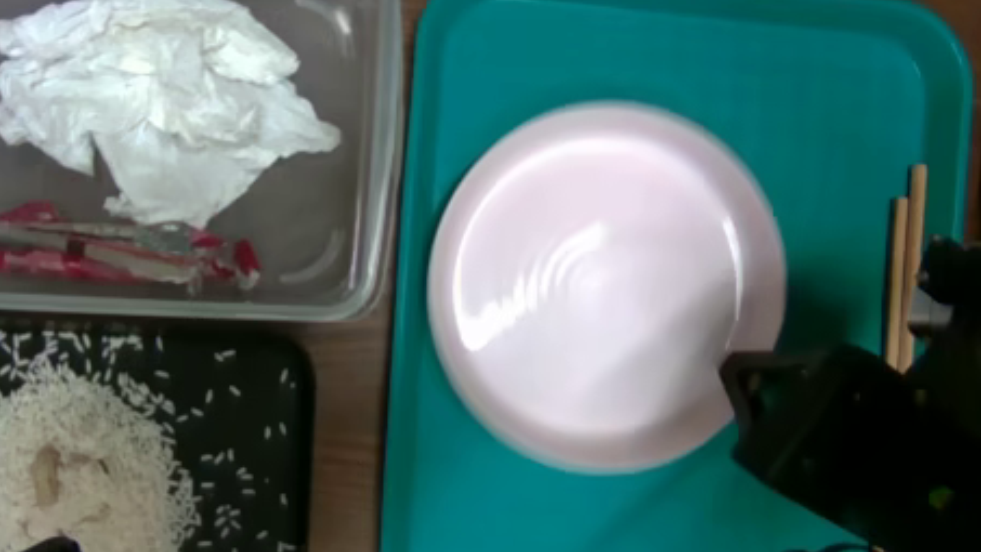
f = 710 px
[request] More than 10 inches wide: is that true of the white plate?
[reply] No.
